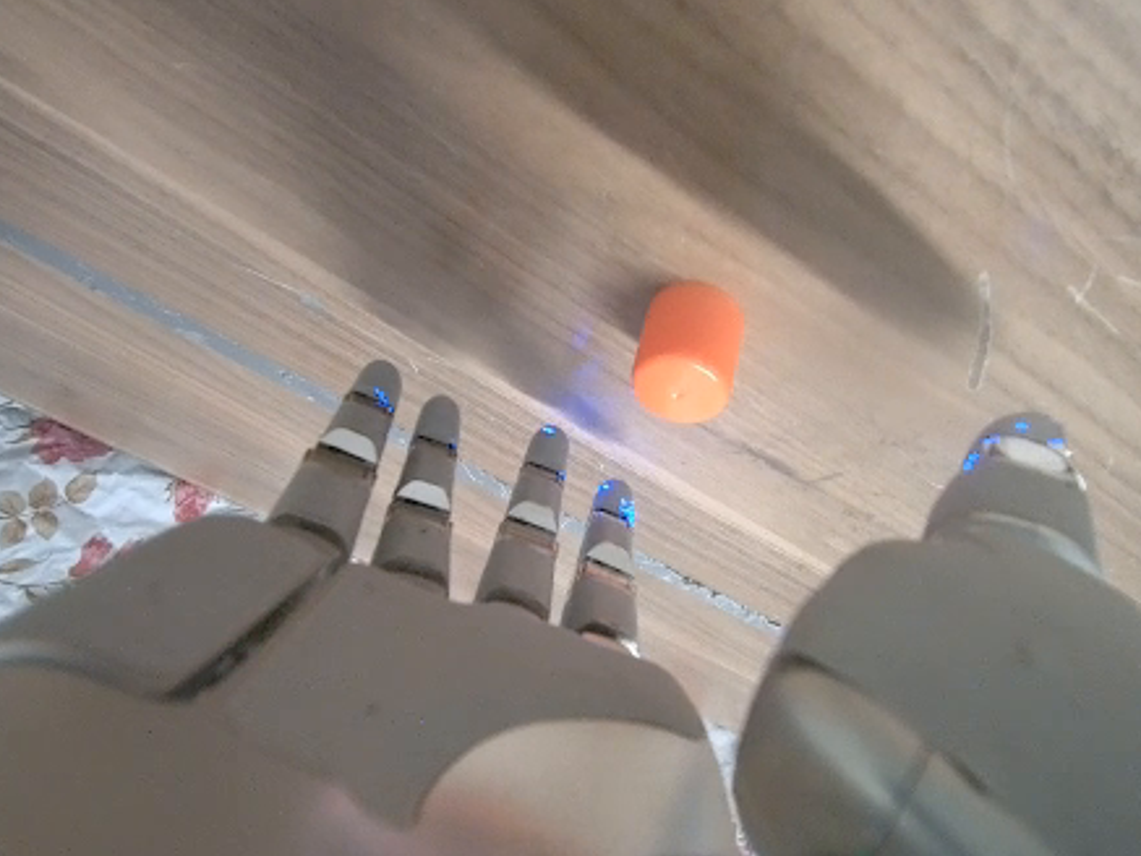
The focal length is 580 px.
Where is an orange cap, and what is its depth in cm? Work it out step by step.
Location: (687, 351)
Opposite edges: (641, 341), (737, 365)
Span in the image = sqrt((737 - 641)^2 + (365 - 341)^2) = 99 px
Physical span ≈ 2.5 cm
Depth = focal length * physical span / span in the image = 580 * 2.5 / 99 = 14.6 cm
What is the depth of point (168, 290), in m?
0.24
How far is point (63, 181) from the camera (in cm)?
20.3
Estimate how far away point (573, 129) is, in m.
0.13
